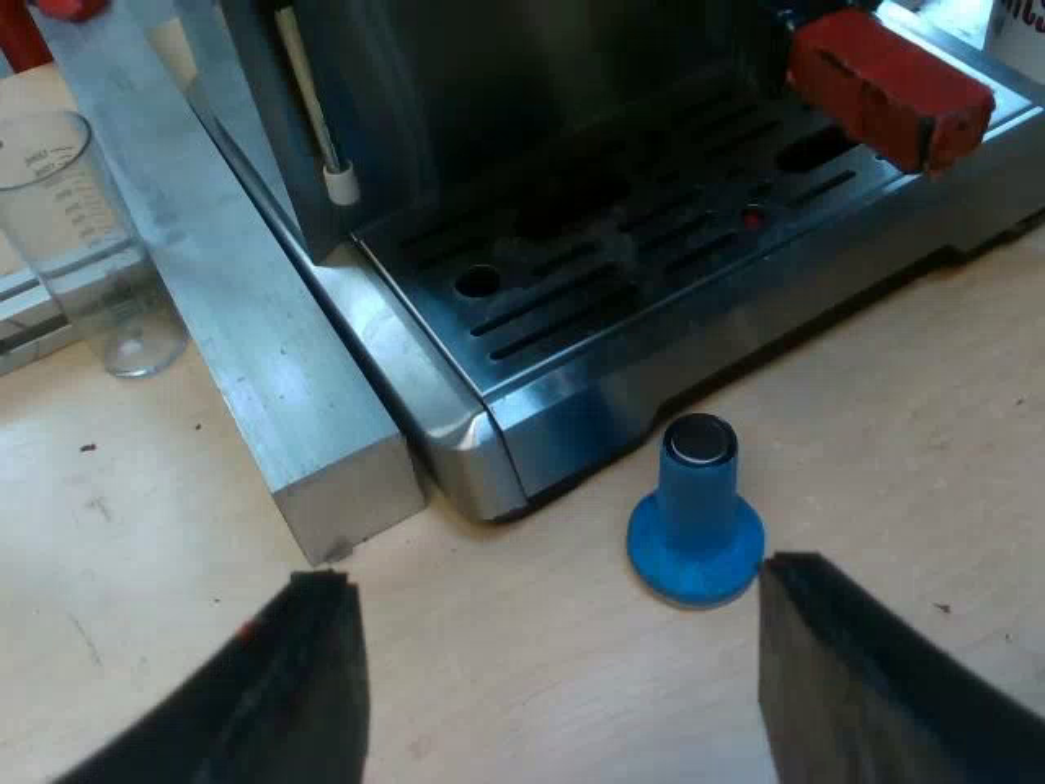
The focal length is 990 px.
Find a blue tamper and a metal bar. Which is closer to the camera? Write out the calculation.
Blue tamper: pixel (698, 516), depth ≈ 33.3 cm
Metal bar: pixel (229, 309), depth ≈ 41.2 cm
Depths: 33.3 < 41.2
Closer: blue tamper
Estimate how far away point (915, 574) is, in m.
0.360
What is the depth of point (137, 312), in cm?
44.2
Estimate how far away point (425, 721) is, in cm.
34.5
